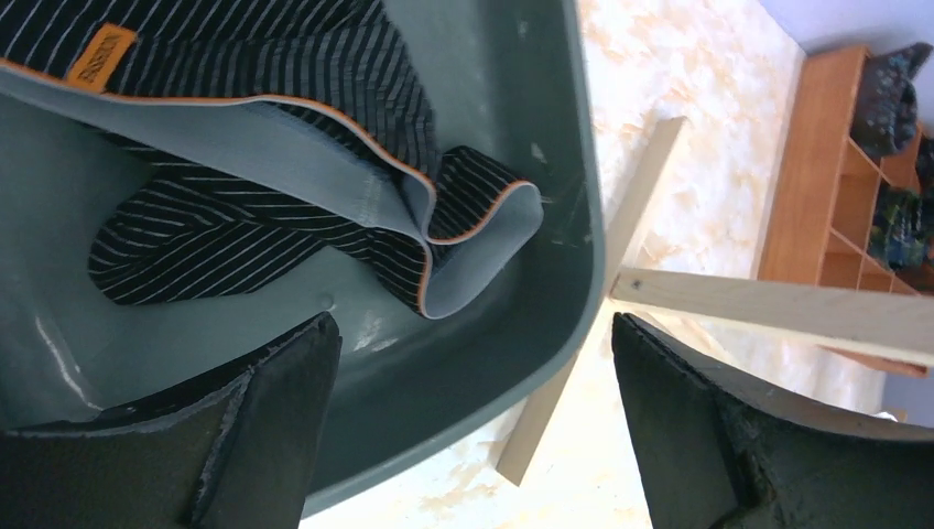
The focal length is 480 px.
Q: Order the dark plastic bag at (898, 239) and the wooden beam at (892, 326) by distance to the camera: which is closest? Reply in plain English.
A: In this photo, of the dark plastic bag at (898, 239) and the wooden beam at (892, 326), the one closer to the camera is the wooden beam.
